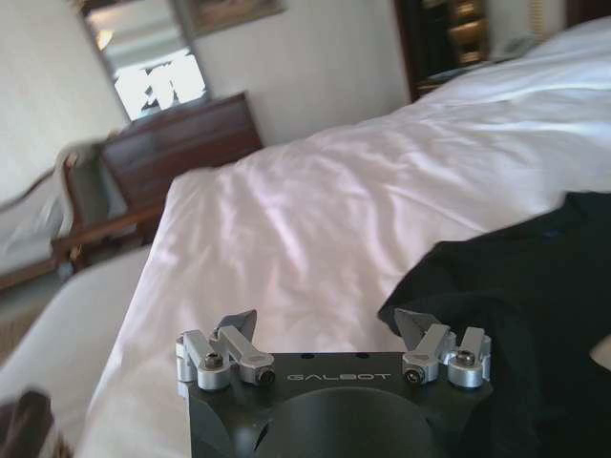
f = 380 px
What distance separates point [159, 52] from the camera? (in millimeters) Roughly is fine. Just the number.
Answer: 2995
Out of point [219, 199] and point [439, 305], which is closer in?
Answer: point [439, 305]
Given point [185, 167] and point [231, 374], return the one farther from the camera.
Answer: point [185, 167]
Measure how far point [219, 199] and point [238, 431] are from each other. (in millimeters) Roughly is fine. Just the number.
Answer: 936
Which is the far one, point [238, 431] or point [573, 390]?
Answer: point [573, 390]
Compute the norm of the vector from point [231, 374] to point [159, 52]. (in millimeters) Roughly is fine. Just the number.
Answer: 3426
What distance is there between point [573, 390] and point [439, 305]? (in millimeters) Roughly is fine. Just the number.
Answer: 98
